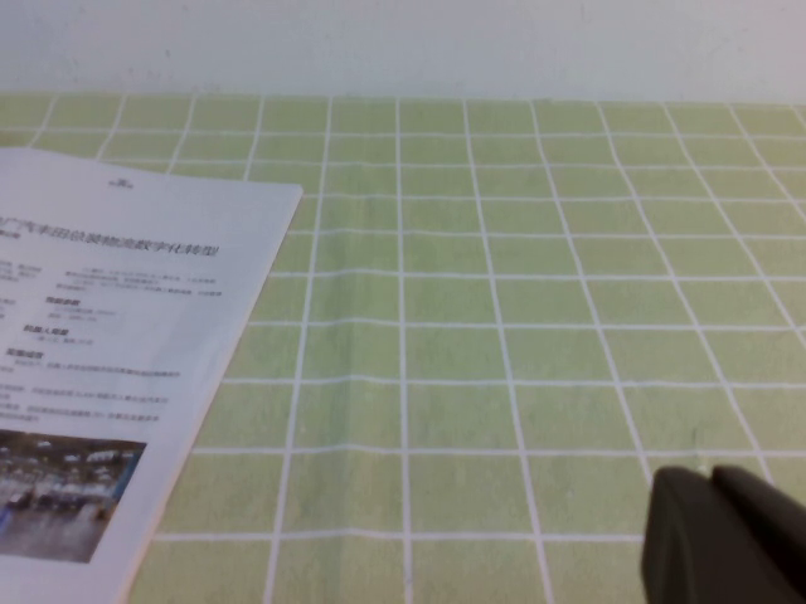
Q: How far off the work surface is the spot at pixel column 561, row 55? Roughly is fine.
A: 4 cm.
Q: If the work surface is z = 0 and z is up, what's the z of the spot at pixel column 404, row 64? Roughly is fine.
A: 3 cm.
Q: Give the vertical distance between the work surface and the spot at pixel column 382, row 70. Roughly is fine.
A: 2 cm.
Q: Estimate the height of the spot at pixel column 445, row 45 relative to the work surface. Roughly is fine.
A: 4 cm.
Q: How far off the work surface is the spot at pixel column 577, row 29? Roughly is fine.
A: 6 cm.
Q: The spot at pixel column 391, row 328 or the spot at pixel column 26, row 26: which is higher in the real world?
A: The spot at pixel column 26, row 26.
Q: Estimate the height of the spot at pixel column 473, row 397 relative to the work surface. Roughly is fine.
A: 0 cm.
